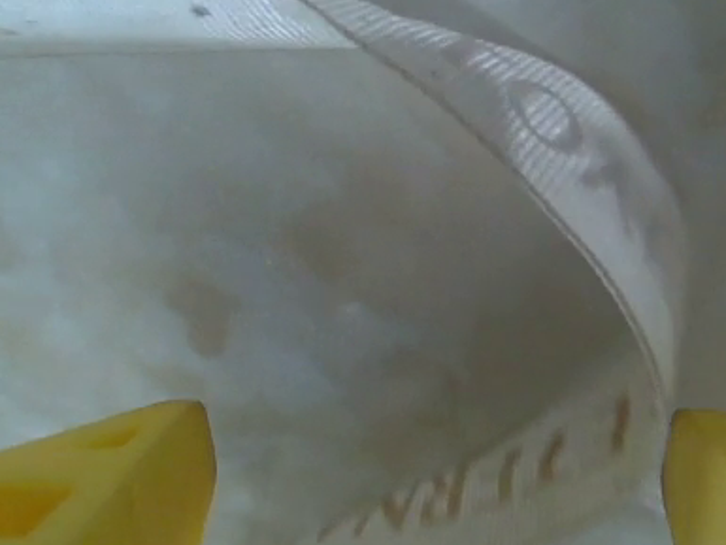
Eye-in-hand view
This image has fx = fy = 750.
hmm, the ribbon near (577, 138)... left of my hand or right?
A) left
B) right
B
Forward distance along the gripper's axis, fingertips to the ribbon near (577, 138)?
0.4 in.
